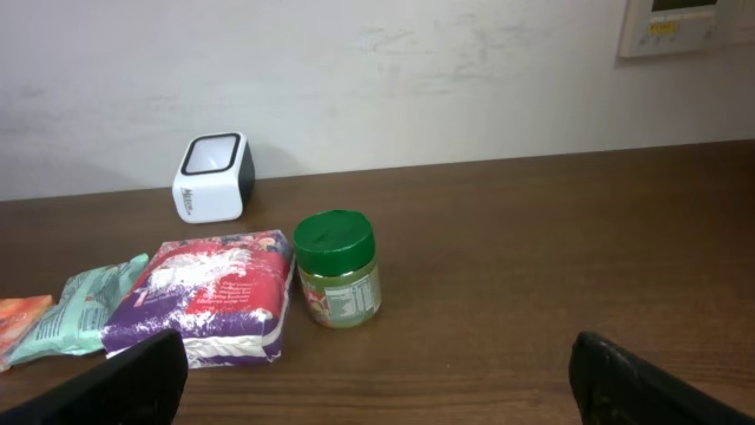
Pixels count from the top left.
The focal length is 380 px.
The real width of the green cap is roughly 6.0 cm.
